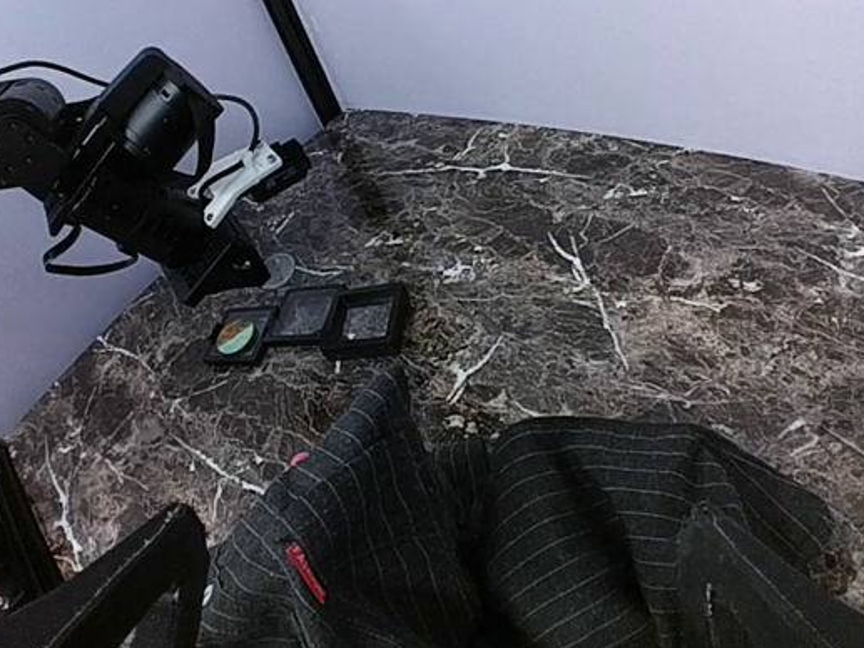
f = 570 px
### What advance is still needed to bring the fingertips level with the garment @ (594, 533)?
10.1 cm or so.

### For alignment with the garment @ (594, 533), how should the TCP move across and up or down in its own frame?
The in-plane displacement from the gripper axis to the garment @ (594, 533) amounts to 7.1 cm to the right and 13.7 cm down.

